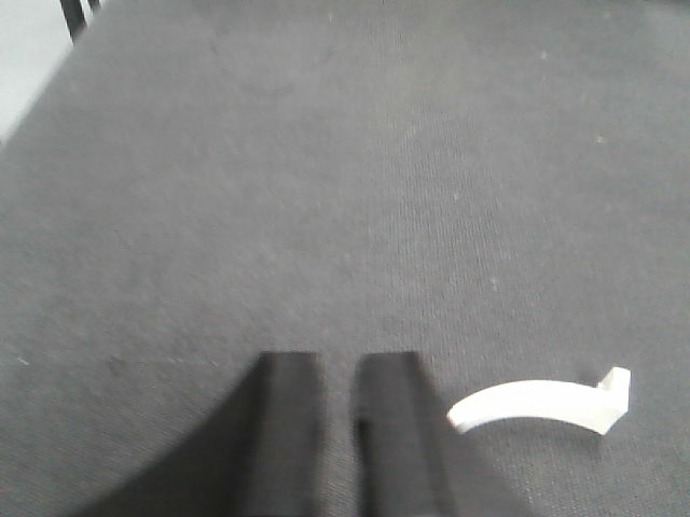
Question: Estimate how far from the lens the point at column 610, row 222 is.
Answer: 367 mm

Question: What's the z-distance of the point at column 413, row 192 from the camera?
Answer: 370 mm

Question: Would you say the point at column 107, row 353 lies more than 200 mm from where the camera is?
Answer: yes

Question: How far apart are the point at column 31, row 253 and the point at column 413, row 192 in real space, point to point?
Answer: 243 mm

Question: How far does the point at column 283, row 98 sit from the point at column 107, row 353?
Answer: 243 mm

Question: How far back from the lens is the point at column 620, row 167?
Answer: 407 mm

